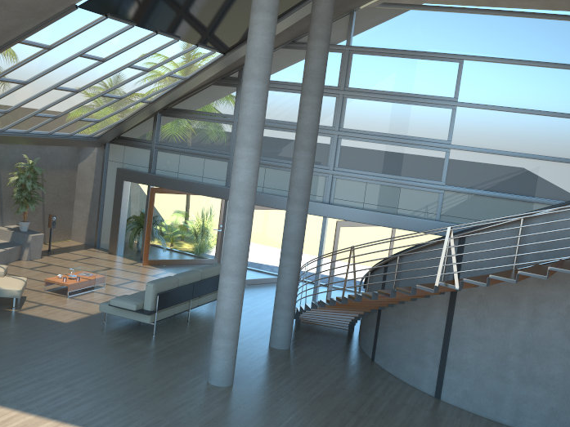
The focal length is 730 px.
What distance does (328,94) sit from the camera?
16.1m

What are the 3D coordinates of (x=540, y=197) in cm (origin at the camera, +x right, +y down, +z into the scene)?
(525, -34, 1499)

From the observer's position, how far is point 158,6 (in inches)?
471

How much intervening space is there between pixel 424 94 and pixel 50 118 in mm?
8112

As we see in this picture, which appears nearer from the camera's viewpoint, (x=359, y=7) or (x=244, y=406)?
(x=244, y=406)

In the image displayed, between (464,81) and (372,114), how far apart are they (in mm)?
2044

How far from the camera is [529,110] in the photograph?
14848 millimetres

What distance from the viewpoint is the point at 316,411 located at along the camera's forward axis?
32.7ft

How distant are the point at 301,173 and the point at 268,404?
4.04 metres

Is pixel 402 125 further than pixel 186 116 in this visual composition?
No

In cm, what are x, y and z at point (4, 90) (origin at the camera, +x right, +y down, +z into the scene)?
(-515, -227, 1322)

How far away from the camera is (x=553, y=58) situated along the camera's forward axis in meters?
14.7

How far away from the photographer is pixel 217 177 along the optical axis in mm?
17466

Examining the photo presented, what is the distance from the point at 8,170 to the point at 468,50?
11044 millimetres

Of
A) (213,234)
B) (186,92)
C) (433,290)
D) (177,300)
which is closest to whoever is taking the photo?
(433,290)

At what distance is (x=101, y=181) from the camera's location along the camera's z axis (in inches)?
767

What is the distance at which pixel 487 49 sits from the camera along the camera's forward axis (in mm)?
15036

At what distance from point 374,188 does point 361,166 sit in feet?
1.86

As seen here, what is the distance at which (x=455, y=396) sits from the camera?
10.9 meters

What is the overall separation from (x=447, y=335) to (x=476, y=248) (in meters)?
1.42

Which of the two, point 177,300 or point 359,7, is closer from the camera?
point 177,300

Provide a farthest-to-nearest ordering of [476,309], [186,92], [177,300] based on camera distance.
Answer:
[186,92], [177,300], [476,309]

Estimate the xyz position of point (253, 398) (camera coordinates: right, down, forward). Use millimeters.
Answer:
(-436, 2592, 10158)
